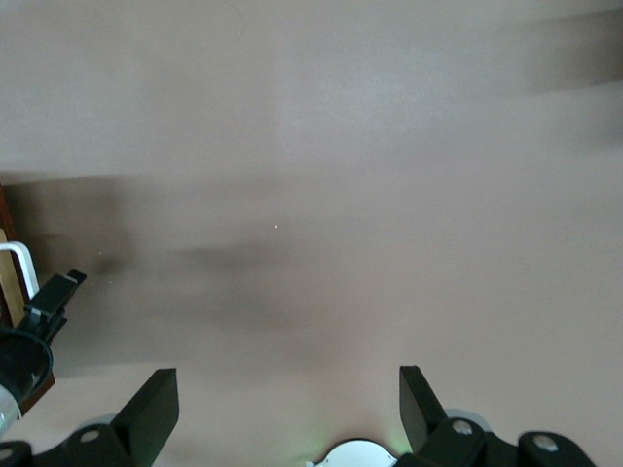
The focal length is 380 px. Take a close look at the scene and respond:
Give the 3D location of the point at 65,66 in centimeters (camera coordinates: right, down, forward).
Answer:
(-38.3, -26.0, 57.6)

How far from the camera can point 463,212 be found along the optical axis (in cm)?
62.8

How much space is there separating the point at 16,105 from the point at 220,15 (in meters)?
0.358

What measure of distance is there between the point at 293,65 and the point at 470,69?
0.882 feet

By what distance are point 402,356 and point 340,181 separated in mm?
349

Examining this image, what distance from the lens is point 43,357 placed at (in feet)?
1.570

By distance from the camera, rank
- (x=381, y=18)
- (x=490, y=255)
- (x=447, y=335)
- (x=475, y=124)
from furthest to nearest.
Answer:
(x=447, y=335), (x=490, y=255), (x=475, y=124), (x=381, y=18)

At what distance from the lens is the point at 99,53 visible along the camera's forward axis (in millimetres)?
570

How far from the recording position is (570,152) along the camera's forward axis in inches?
23.51

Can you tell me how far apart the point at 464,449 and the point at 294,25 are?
59.1 centimetres

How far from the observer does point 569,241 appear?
2.092 feet

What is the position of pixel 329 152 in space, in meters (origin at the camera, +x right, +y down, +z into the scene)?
(0.025, -0.133, 0.604)

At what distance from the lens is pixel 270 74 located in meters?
0.574

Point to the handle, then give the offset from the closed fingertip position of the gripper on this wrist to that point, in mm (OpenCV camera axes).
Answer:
(26, 265), offset (-381, -19, 345)

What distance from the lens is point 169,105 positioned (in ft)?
1.932

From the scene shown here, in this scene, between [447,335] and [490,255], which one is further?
[447,335]

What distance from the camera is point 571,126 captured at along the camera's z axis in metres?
0.587

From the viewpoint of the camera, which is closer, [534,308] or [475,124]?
[475,124]
